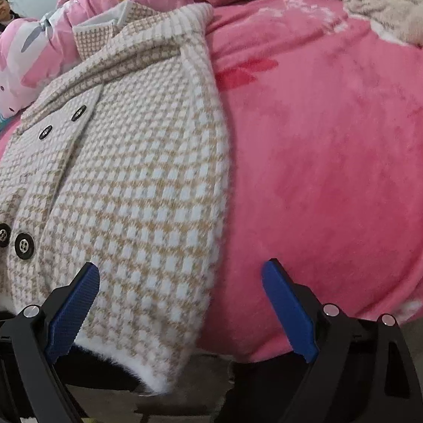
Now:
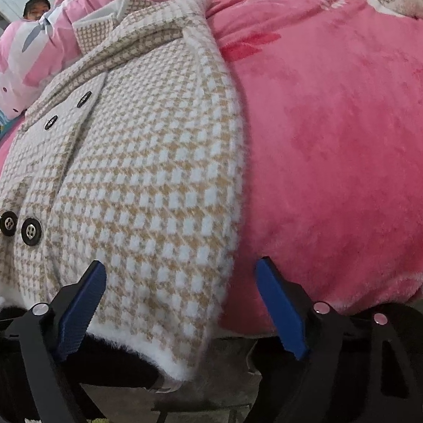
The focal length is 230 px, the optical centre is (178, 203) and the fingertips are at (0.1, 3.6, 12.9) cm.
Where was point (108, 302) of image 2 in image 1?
[96, 320]
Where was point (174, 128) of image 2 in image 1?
[163, 162]
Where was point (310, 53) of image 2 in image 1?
[304, 86]
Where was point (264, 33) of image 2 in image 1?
[261, 59]
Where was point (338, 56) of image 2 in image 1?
[333, 91]
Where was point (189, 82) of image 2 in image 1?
[181, 109]
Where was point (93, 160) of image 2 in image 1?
[85, 184]
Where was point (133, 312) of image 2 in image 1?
[119, 331]
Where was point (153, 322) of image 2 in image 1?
[136, 340]
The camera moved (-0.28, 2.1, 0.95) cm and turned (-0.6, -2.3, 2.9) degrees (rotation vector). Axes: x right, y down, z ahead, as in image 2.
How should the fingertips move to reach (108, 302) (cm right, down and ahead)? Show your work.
In image 1: (96, 320)
Lens distortion: too large to triangulate
Estimated depth: about 14.2 cm
Right of the camera: about -4.9 cm
Down from the camera: about 6.8 cm
Offset = (right, down, depth) - fingertips = (-4.9, 6.8, 14.2) - (0.1, 3.6, 12.9) = (-5.0, 3.2, 1.3) cm
Between the fingers? no
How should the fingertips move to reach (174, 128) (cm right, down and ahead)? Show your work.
In image 1: (163, 162)
Lens distortion: too large to triangulate
Estimated depth: about 15.0 cm
Right of the camera: about -0.3 cm
Down from the camera: about -5.1 cm
Offset = (right, down, depth) - fingertips = (-0.3, -5.1, 15.0) - (0.1, 3.6, 12.9) = (-0.4, -8.7, 2.1) cm
Between the fingers? no
